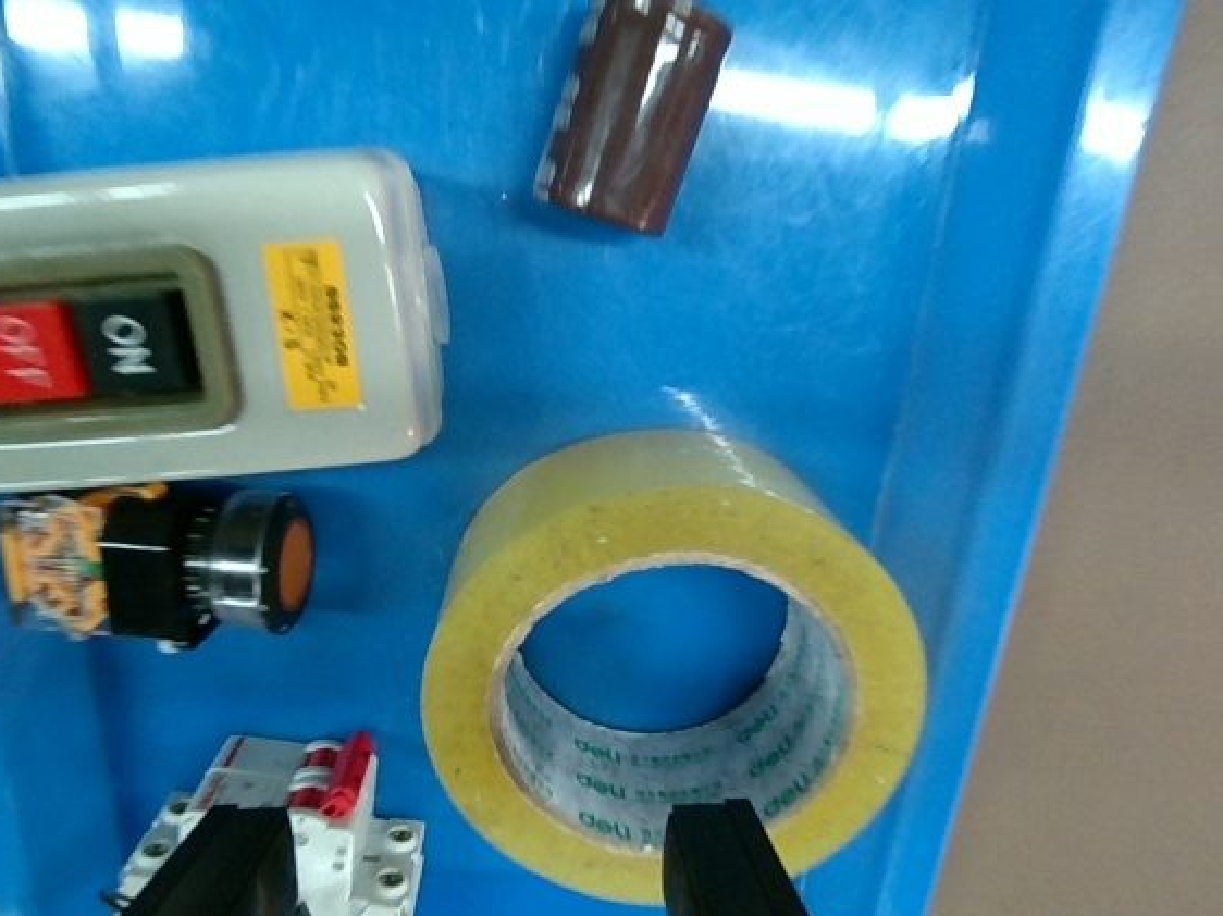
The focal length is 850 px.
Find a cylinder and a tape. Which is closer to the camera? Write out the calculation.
Cylinder: pixel (634, 112), depth ≈ 16.6 cm
Tape: pixel (680, 664), depth ≈ 24.0 cm
Compare the depths: 16.6 < 24.0
Closer: cylinder
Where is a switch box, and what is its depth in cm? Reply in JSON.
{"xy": [159, 316], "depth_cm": 15.1}
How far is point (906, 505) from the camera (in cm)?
21.4
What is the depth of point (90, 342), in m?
0.153
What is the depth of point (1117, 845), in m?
0.260
